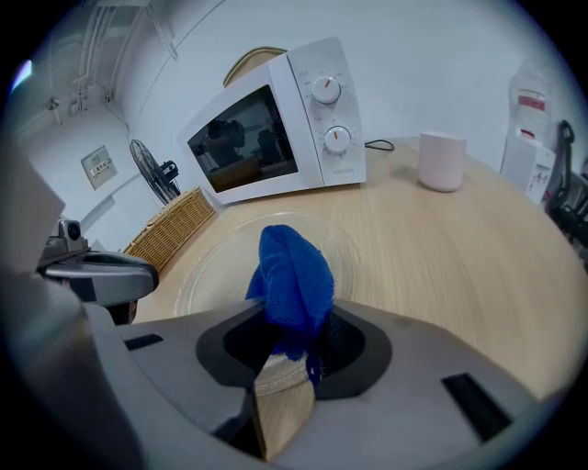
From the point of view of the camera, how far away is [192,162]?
0.319m

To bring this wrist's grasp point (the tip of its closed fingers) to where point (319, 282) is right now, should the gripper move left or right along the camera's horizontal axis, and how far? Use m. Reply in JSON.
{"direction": "right", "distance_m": 0.022}

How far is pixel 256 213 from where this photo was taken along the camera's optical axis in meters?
0.305

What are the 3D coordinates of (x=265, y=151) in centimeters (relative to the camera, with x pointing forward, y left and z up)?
(25.3, 6.2, 15.9)

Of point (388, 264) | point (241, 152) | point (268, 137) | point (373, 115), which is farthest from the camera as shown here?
point (373, 115)

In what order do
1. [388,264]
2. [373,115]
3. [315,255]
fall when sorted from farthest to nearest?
[373,115] → [388,264] → [315,255]

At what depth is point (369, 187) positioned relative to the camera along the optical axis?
0.247m

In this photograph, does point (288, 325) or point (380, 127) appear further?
point (380, 127)

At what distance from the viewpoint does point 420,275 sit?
0.104 meters

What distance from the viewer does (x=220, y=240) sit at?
0.870 ft

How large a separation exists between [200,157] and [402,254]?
1.519ft

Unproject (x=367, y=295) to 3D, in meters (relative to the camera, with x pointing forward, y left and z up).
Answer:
(0.112, -0.064, -0.058)

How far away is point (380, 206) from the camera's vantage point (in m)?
0.198

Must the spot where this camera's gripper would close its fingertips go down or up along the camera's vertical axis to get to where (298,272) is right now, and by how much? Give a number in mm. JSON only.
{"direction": "up", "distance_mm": 24}

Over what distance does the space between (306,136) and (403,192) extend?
196 mm

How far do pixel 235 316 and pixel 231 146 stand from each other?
324 mm

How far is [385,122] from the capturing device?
55.8 centimetres

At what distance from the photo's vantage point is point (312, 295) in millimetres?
83

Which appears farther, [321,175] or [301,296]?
[321,175]

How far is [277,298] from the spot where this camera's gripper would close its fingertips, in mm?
28

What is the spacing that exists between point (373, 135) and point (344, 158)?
2.209 feet

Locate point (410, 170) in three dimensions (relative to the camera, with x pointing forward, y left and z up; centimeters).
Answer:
(26.1, -27.1, 14.5)

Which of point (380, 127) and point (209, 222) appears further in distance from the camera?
point (380, 127)

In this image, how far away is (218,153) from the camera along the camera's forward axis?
28.3 cm

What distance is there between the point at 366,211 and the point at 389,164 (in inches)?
9.11

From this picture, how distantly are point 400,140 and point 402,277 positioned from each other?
0.711m

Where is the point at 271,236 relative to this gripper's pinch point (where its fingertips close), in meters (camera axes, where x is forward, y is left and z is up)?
(0.008, 0.014, 0.049)
